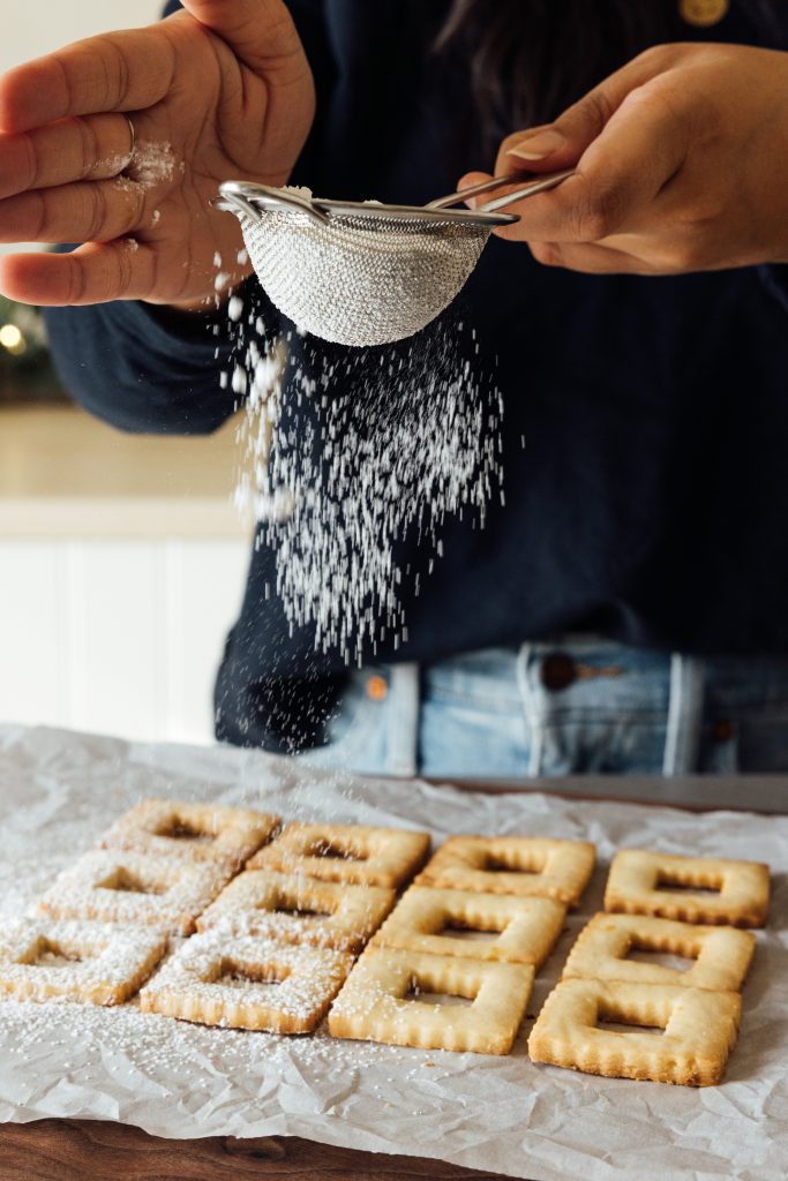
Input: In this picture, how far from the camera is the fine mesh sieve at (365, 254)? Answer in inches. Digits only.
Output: 23.3
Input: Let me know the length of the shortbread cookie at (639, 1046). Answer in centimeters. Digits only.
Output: 6.0
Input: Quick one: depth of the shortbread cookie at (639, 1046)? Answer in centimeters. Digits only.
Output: 60.1
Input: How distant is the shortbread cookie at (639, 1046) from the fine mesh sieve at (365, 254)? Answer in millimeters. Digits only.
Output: 243
